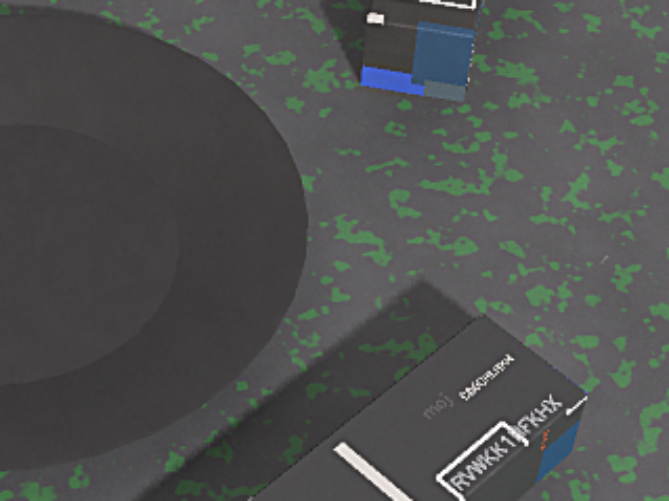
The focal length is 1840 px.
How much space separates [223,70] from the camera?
30.73 inches

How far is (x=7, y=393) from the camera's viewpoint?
2.154 feet

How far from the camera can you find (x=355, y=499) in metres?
0.598

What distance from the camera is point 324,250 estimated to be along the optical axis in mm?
717

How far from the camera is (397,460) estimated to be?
0.610 m

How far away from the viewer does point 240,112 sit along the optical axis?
738 millimetres

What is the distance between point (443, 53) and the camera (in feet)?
2.481

